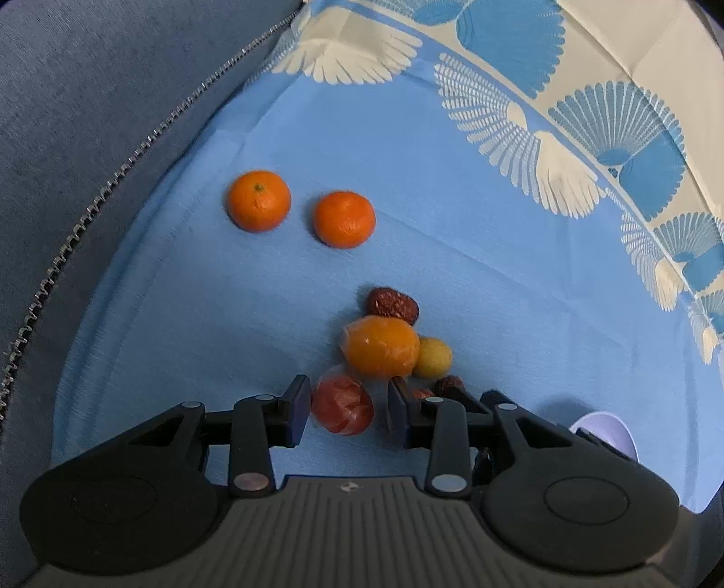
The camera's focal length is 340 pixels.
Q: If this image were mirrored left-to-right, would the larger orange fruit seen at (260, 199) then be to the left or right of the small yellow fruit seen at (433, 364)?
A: Right
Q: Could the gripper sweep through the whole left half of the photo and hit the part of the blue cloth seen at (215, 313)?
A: Yes
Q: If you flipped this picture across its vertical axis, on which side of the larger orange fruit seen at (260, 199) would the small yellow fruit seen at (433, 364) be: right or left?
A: Left
